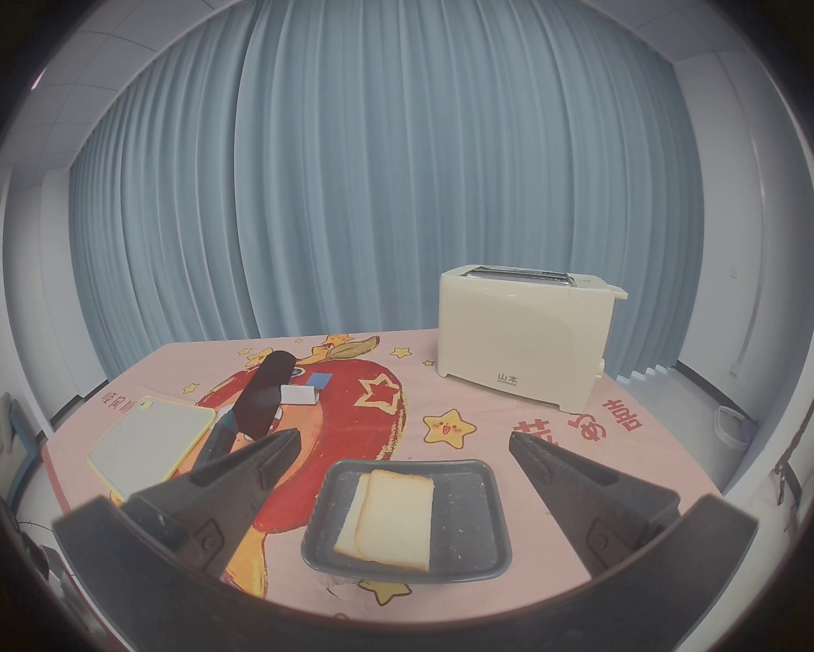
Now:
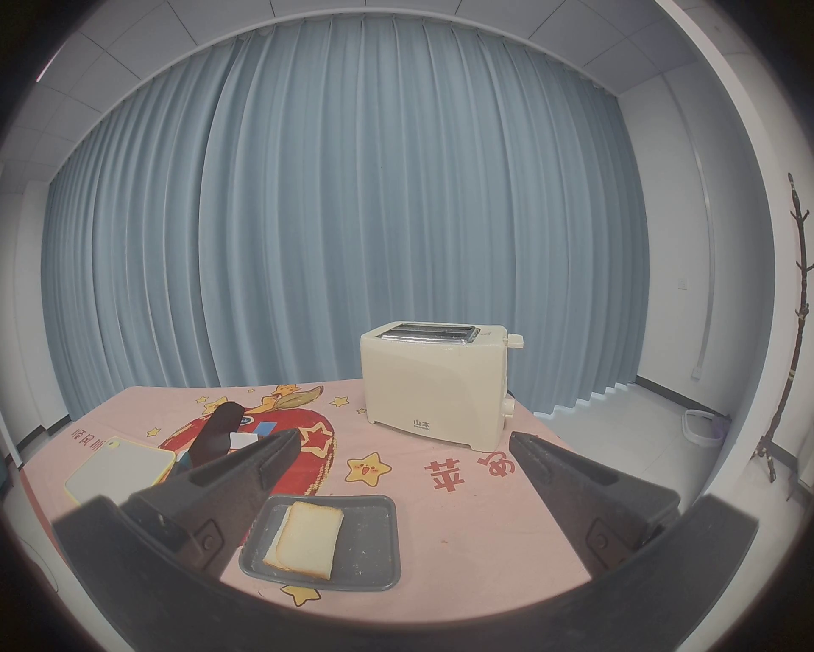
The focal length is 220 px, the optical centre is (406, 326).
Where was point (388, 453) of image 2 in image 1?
[469, 410]
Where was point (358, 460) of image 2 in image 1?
[436, 417]
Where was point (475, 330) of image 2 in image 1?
[569, 277]
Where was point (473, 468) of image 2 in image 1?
[564, 431]
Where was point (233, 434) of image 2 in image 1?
[284, 387]
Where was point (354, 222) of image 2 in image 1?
[403, 168]
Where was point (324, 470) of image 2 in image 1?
[397, 429]
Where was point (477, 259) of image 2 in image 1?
[534, 214]
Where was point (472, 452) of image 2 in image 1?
[560, 413]
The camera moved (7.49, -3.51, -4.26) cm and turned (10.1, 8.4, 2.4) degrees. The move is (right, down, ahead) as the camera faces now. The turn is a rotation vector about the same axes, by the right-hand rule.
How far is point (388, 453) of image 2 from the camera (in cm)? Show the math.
Same point in image 1: (469, 410)
Lens distortion: too large to triangulate
Depth by eye ~ 30.1 cm
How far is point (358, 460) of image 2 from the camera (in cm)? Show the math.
Same point in image 1: (436, 417)
Lens distortion: too large to triangulate
Depth by eye ~ 28.7 cm
